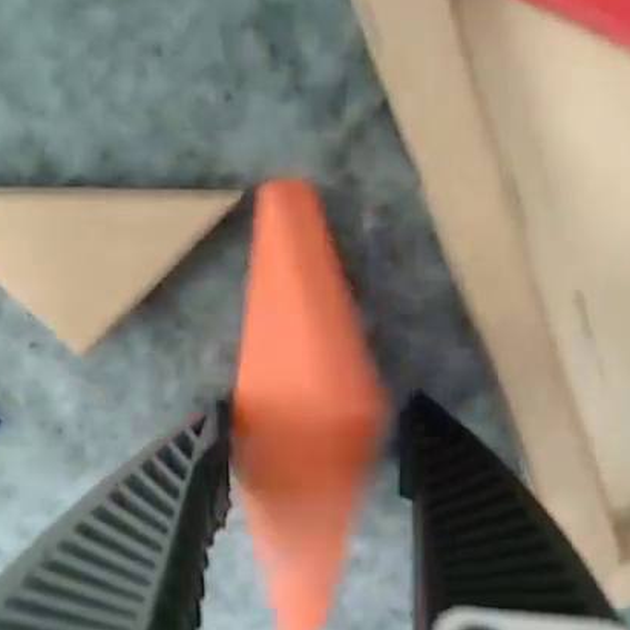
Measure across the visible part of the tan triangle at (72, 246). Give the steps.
Physical size ≈ 2.4 cm
Edges: (72, 189), (72, 350)
Size in the image = 350 − 189 = 161 px
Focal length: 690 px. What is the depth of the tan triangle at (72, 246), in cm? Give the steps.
Distance = focal length × physical size ÷ size in the image = 690 × 2.4 ÷ 161 = 10.3 cm
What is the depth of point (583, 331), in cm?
11.2
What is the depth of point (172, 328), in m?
0.114
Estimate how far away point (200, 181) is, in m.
0.105
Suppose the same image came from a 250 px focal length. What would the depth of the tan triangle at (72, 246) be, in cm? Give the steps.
Distance = focal length × physical size ÷ size in the image = 250 × 2.4 ÷ 161 = 3.7 cm
